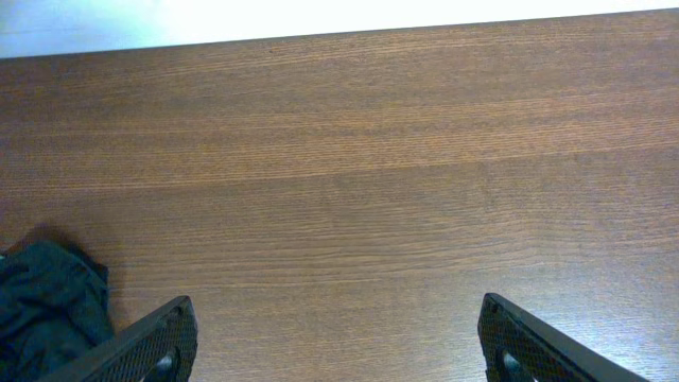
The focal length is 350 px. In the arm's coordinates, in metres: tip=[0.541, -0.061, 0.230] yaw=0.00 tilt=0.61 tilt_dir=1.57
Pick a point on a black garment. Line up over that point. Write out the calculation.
Black garment: pixel (55, 324)
Where the gripper would land: (339, 265)
Offset right in the image ≈ -0.247 m
Offset up in the image ≈ -0.051 m
Image right, in the arm's axes = (cos(yaw), sin(yaw)) = (cos(0.00), sin(0.00)) = (1.000, 0.000)
Image up, in the arm's axes = (-sin(yaw), cos(yaw)) = (0.000, 1.000)
Move = offset right × image right + offset up × image up = -0.247 × (1.000, 0.000) + (-0.051) × (0.000, 1.000) = (-0.247, -0.051) m
Target = tip + move = (0.541, -0.061) + (-0.247, -0.051) = (0.294, -0.112) m
Length of the move = √((-0.247)² + (-0.051)²) = 0.252 m
Already lined up (within 0.02 m)? 0.252 ≥ 0.02, so no
